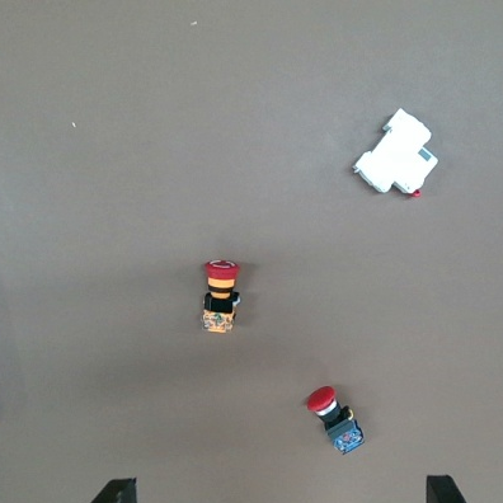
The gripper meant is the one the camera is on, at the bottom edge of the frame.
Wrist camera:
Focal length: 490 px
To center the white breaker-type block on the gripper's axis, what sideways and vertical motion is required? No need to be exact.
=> In the wrist camera view, aligning the jaws with the white breaker-type block takes a move of 4 inches to the right and 7 inches up.
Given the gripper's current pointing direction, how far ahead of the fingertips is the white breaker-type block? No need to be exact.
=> Looking down the gripper's axis, the fingertips are behind the white breaker-type block by 15 inches.
